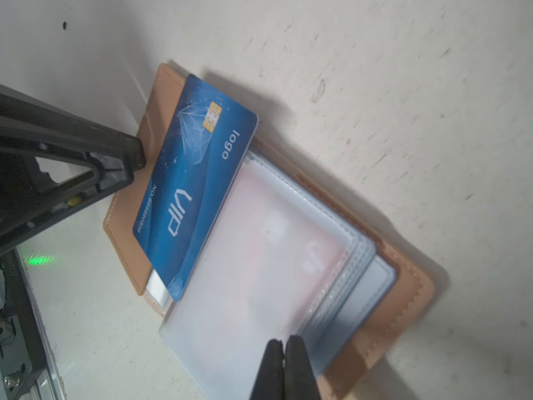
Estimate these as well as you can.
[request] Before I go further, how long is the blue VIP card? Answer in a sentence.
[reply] I make the blue VIP card about 3.2 inches.
